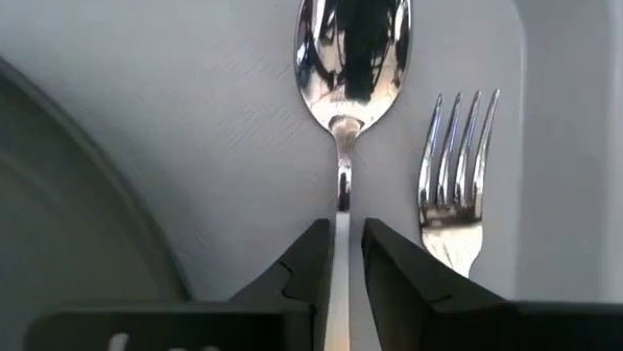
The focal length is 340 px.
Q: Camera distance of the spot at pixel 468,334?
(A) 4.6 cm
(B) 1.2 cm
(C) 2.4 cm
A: A
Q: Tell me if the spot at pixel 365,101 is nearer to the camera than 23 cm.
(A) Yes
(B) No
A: A
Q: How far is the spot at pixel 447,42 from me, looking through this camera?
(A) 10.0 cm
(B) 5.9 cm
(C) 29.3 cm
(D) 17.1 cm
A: A
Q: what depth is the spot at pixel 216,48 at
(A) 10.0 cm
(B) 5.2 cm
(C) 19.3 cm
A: A
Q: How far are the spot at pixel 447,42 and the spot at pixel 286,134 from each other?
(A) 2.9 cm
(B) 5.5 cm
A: B
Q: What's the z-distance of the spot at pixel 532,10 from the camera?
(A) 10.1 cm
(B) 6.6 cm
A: A
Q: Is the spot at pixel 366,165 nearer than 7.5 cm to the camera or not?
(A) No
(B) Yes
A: A
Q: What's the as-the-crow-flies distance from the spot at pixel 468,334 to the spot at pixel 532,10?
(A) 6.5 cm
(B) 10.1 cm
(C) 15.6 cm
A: B
